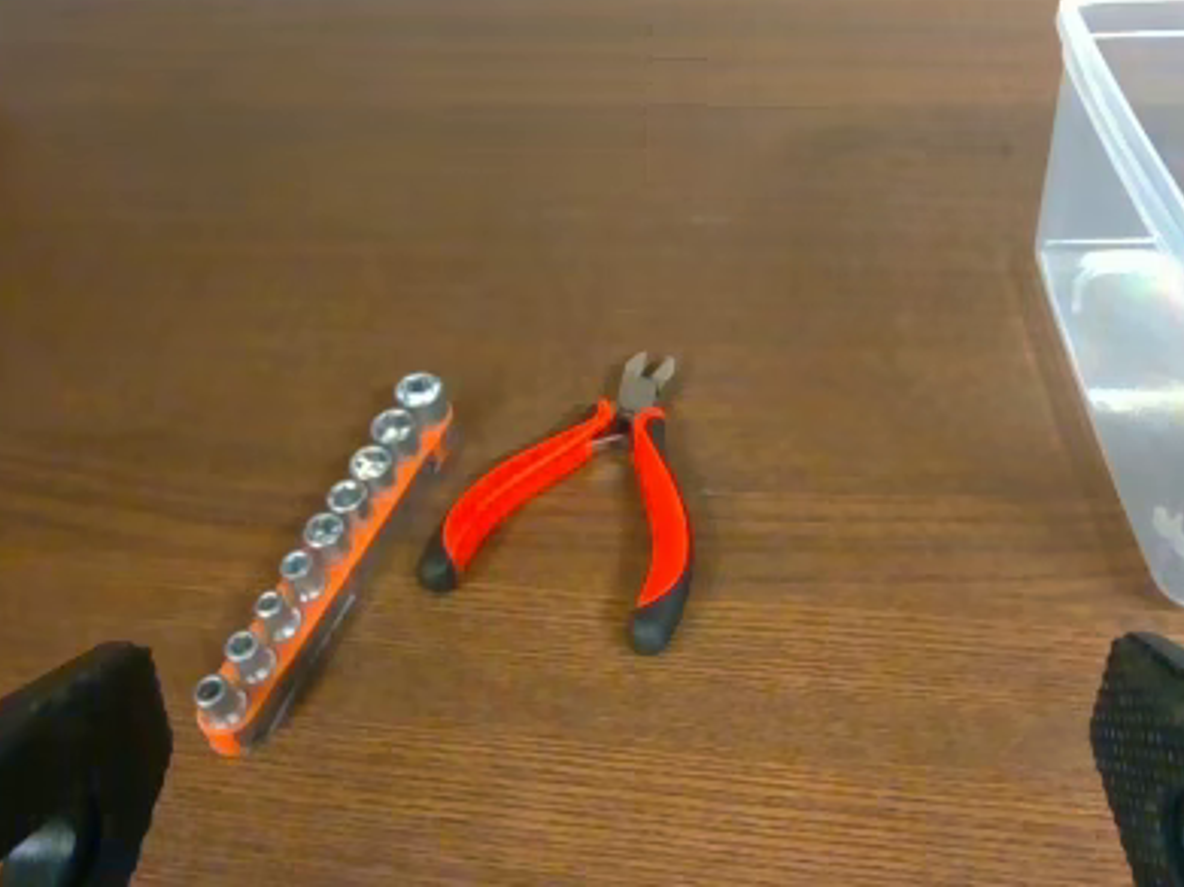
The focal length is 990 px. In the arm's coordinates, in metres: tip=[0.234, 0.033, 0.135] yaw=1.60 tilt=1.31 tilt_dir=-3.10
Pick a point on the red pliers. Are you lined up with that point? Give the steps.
Red pliers: pixel (623, 420)
Spot straight below the gripper: below the picture
Error right in the picture ≈ -0.011 m
Error up in the picture ≈ 0.171 m
Picture right, in the arm's axes = (cos(yaw), sin(yaw)) = (cos(1.60), sin(1.60)) = (-0.029, 1.000)
Picture up, in the arm's axes = (-sin(yaw), cos(yaw)) = (-1.000, -0.029)
Move = error right · picture right + error up · picture up = -0.011 · (-0.029, 1.000) + 0.171 · (-1.000, -0.029) = (-0.171, -0.016) m
Target = tip + move = (0.234, 0.033) + (-0.171, -0.016) = (0.063, 0.017) m
Length of the move = √((-0.171)² + (-0.016)²) = 0.172 m
Lined up (within 0.02 m)? 0.172 ≥ 0.02, so no
